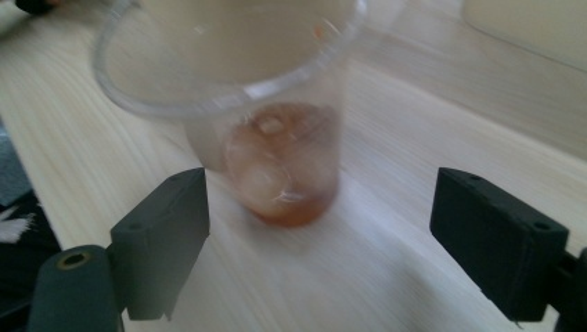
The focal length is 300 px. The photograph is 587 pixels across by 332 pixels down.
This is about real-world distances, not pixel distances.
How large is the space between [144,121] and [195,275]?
11.5cm

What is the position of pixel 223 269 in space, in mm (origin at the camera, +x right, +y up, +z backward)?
(-32, -48, -140)

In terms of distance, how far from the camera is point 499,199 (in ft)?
0.245

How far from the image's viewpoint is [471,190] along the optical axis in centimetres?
8.0

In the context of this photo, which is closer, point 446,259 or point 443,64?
point 446,259

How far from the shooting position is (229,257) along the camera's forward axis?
0.467ft

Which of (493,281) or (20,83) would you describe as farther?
(20,83)

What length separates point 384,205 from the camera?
5.64 inches

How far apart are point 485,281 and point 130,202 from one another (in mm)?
168

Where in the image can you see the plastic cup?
(277, 130)

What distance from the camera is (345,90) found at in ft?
0.607

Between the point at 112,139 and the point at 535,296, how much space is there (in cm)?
22.2

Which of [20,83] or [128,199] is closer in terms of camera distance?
[128,199]

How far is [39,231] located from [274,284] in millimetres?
227

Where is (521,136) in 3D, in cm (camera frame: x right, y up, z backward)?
(11.5, 1.5, -15.0)

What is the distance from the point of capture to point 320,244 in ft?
0.455

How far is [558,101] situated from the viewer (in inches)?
6.18

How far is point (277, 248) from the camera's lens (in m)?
0.141
